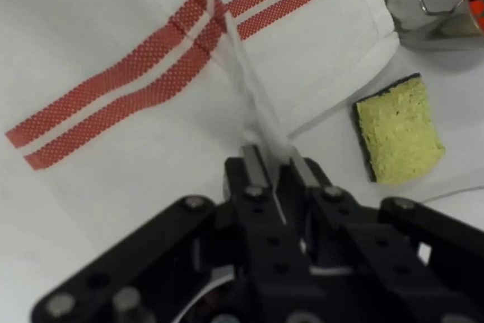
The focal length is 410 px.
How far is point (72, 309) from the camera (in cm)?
8.2
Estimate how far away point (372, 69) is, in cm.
28.2
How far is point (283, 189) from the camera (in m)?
0.161
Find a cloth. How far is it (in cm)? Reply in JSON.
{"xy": [153, 145], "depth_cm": 25.7}
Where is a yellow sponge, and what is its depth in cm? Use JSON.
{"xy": [399, 130], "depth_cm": 28.5}
